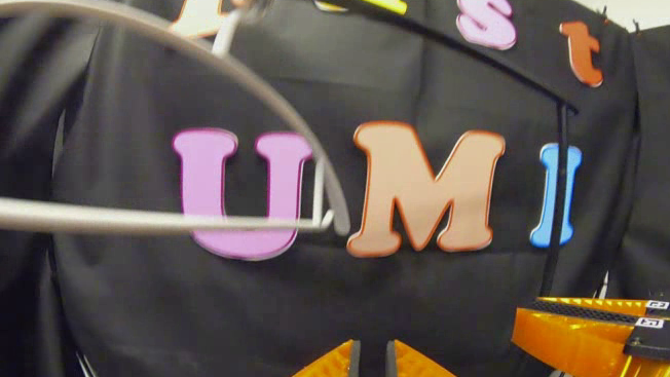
Depth estimate for the point at (529,116), please. Use inches.
26.8 inches

What distance separates the point at (469,303) from the camera (inches)?
26.1 inches

distance the point at (453,53) and the point at (469,303)
Use inches.
25.9 inches

